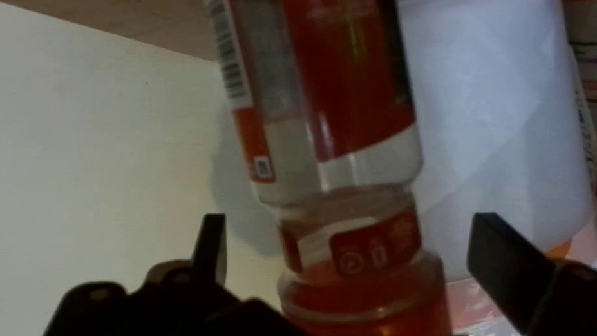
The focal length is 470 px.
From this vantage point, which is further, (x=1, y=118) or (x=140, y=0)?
(x=1, y=118)

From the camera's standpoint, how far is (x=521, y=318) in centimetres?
13.9

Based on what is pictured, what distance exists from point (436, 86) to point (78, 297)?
212 millimetres

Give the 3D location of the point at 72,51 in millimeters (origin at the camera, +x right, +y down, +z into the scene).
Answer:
(-231, -119, 466)

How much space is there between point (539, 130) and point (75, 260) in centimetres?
47.6

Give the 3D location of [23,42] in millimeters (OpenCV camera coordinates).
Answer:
(-282, -128, 464)

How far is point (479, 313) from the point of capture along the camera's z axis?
0.272 meters

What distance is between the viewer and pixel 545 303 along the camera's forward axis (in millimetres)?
101

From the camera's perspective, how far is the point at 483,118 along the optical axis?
0.854 feet

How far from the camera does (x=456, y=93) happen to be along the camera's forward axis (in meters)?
0.259

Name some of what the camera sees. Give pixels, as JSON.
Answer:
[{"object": "bottle", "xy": [330, 95]}]

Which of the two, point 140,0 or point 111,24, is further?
point 111,24

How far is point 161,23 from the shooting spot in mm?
245

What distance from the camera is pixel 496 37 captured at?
0.255 metres

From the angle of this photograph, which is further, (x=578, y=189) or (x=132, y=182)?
(x=132, y=182)

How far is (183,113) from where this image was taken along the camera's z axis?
0.481 meters

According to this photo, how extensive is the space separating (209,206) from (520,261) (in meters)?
0.399

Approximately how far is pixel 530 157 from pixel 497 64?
5.4 centimetres
